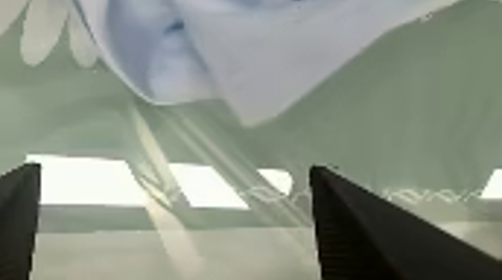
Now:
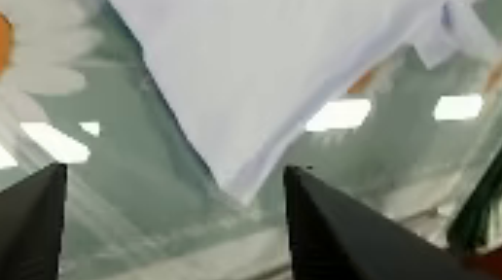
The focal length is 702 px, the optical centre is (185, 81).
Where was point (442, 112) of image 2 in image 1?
out of view
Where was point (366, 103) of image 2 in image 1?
out of view
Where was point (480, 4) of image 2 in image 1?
out of view
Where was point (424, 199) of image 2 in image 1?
out of view
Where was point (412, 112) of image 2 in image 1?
out of view
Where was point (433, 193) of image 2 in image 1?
out of view
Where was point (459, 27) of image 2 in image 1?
out of view
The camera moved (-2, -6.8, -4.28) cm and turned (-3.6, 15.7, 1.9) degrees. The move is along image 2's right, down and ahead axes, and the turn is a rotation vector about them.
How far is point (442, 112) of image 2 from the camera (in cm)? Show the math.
In image 1: out of view, so can't triangulate
Depth ≈ 64.1 cm
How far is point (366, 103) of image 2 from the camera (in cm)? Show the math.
In image 1: out of view, so can't triangulate
Depth ≈ 50.7 cm
